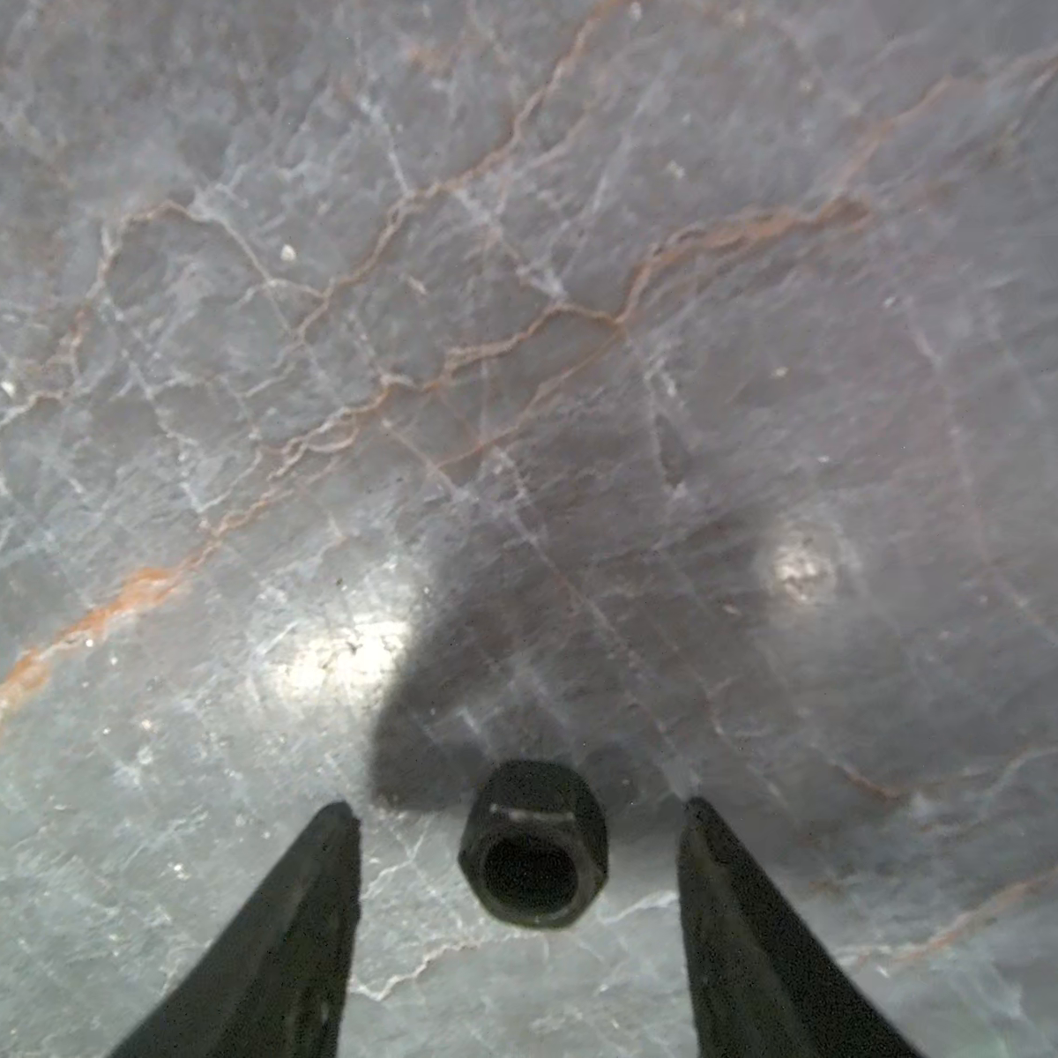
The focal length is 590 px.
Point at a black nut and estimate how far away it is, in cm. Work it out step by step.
Position in the image: (536, 843)
Edge pixels: (461, 844), (607, 844)
Span in the image = 607 - 461 = 146 px
Actual span ≈ 2.2 cm
Depth = focal length × actual span / span in the image = 590 × 2.2 / 146 = 8.9 cm
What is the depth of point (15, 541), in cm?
10.0
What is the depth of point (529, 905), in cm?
9.2
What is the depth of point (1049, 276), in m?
0.07
